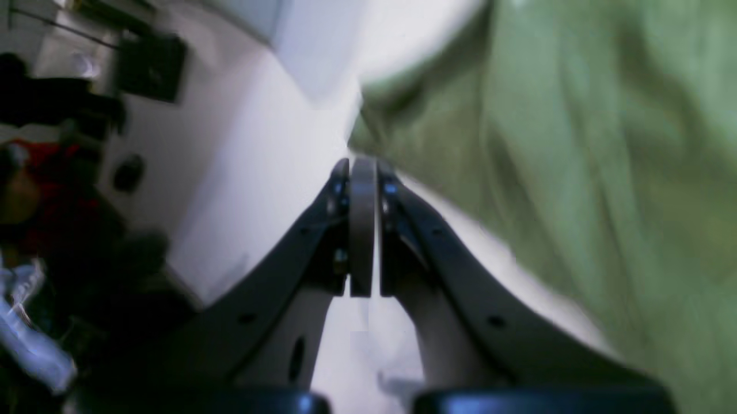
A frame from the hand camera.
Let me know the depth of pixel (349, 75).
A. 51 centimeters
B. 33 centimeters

B. 33 centimeters

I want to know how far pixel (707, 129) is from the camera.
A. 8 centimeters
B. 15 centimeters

B. 15 centimeters

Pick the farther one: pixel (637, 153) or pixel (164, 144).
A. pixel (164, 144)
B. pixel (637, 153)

A. pixel (164, 144)

